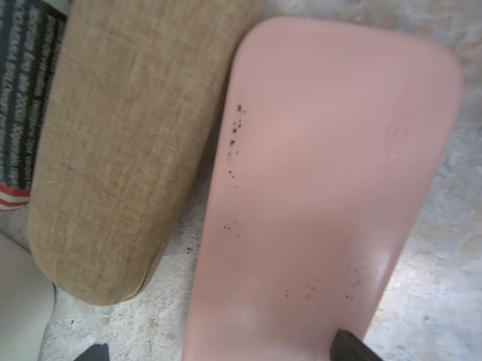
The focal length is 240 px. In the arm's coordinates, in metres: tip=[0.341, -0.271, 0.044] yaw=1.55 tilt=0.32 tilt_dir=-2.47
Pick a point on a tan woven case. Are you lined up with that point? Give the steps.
Tan woven case: at (149, 44)
Going straight down, the gripper lands at: (224, 346)
Gap right in the image: about -0.023 m
Gap up in the image: about 0.103 m
Image right, in the arm's axes = (cos(yaw), sin(yaw)) = (cos(1.55), sin(1.55)) = (0.021, 1.000)
Image up, in the arm's axes = (-sin(yaw), cos(yaw)) = (-1.000, 0.021)
Move = gap right * image right + gap up * image up = -0.023 * (0.021, 1.000) + 0.103 * (-1.000, 0.021) = (-0.103, -0.021) m
Goal = tip + move = (0.341, -0.271) + (-0.103, -0.021) = (0.238, -0.292) m
Length of the move = sqrt((-0.103)^2 + (-0.021)^2) = 0.105 m
Lined up (within 0.02 m)? 0.105 >= 0.02, so no
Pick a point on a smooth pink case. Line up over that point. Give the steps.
Smooth pink case: at (345, 96)
Going straight down, the gripper lands at: (224, 346)
Gap right in the image: about 0.037 m
Gap up in the image: about 0.088 m
Image right, in the arm's axes = (cos(yaw), sin(yaw)) = (cos(1.55), sin(1.55)) = (0.021, 1.000)
Image up, in the arm's axes = (-sin(yaw), cos(yaw)) = (-1.000, 0.021)
Move = gap right * image right + gap up * image up = 0.037 * (0.021, 1.000) + 0.088 * (-1.000, 0.021) = (-0.087, 0.039) m
Goal = tip + move = (0.341, -0.271) + (-0.087, 0.039) = (0.254, -0.232) m
Length of the move = sqrt((-0.087)^2 + 0.039^2) = 0.095 m
Already lined up (within 0.02 m)? 0.095 >= 0.02, so no
